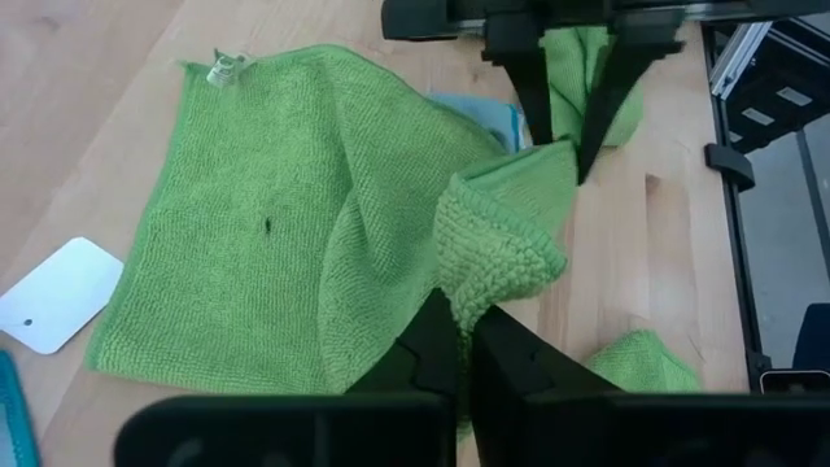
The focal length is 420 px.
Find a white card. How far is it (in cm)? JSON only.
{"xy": [53, 297], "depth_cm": 19.5}
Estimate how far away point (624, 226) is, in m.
0.330
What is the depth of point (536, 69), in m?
0.194
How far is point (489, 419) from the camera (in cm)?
7.5
